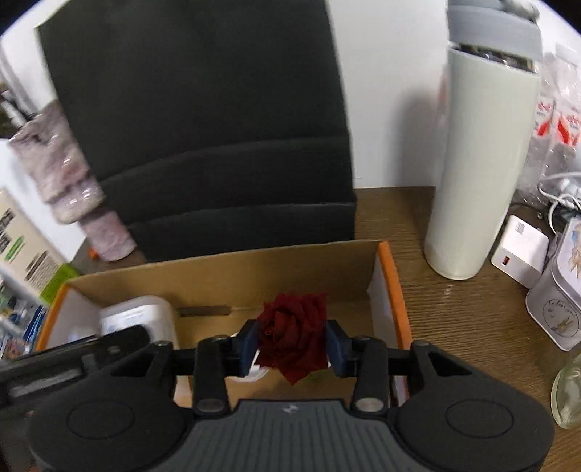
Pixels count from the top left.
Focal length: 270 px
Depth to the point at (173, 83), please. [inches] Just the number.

5.8

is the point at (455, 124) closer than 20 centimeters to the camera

Yep

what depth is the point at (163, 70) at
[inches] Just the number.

5.4

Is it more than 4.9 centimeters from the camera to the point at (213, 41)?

Yep

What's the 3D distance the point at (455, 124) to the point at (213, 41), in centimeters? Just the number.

16.0

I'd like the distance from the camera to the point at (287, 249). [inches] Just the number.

7.1

